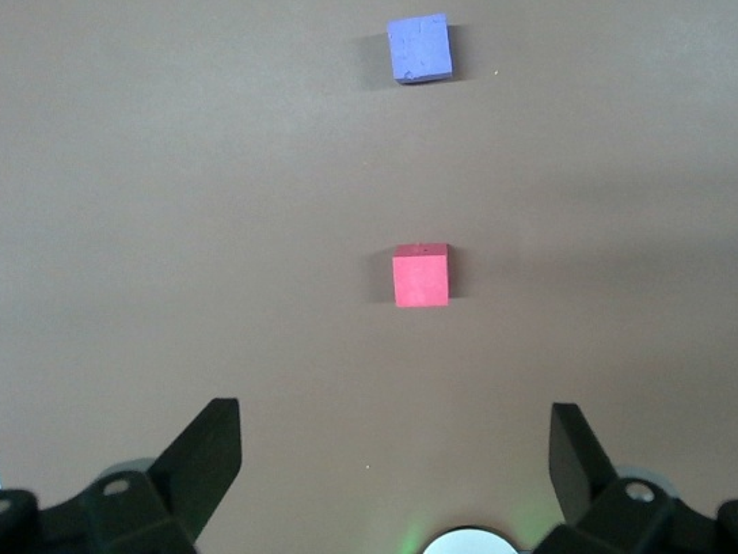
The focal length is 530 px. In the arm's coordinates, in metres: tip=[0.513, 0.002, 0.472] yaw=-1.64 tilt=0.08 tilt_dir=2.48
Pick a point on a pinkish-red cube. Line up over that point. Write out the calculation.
Pinkish-red cube: pixel (419, 277)
Spot straight below the gripper: (438, 223)
Offset right in the picture ≈ -0.020 m
Offset up in the picture ≈ -0.054 m
Picture right, in the arm's axes = (cos(yaw), sin(yaw)) = (cos(-1.64), sin(-1.64)) = (-0.069, -0.998)
Picture up, in the arm's axes = (-sin(yaw), cos(yaw)) = (0.998, -0.069)
Move = offset right × picture right + offset up × picture up = -0.020 × (-0.069, -0.998) + (-0.054) × (0.998, -0.069) = (-0.053, 0.024) m
New position = tip + move = (0.513, 0.002) + (-0.053, 0.024) = (0.460, 0.026) m
Distance to move = √((-0.053)² + 0.024²) = 0.058 m
Lined up already (within 0.02 m)? 0.058 ≥ 0.02, so no
